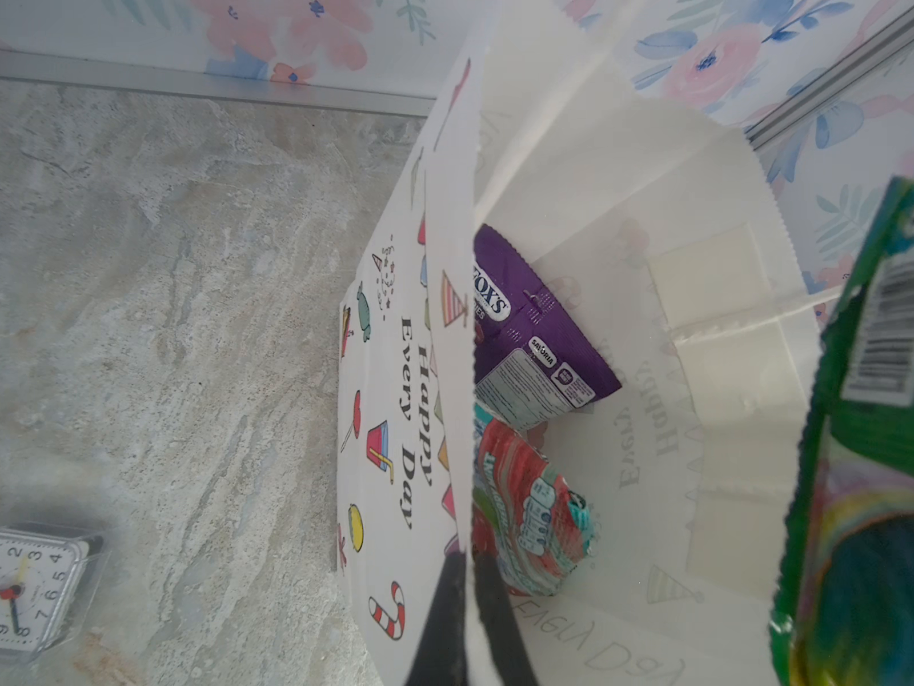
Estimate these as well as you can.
**Is the purple packet positioned less than 80 mm from the arm's fingertips? Answer yes or no.**
no

